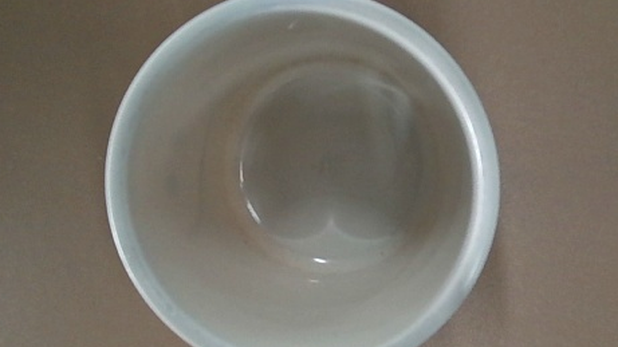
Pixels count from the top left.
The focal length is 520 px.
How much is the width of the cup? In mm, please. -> 96
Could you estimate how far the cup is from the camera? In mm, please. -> 208
